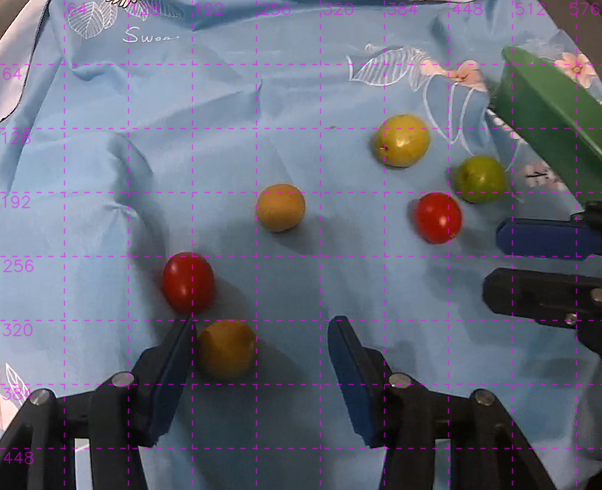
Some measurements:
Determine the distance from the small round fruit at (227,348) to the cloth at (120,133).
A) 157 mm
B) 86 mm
A
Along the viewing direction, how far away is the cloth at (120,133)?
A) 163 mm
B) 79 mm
A
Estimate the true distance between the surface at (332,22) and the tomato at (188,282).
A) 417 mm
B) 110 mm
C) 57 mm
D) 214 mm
A
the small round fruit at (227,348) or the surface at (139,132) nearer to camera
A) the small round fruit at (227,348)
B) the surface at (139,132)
A
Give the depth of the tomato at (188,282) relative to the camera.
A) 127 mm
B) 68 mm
A
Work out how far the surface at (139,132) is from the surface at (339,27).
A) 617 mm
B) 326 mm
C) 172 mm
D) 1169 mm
B
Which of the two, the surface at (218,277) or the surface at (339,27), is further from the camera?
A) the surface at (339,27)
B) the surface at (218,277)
A
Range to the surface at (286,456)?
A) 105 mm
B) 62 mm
A
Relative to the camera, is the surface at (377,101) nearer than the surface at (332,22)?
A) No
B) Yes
B
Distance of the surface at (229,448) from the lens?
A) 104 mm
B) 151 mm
A
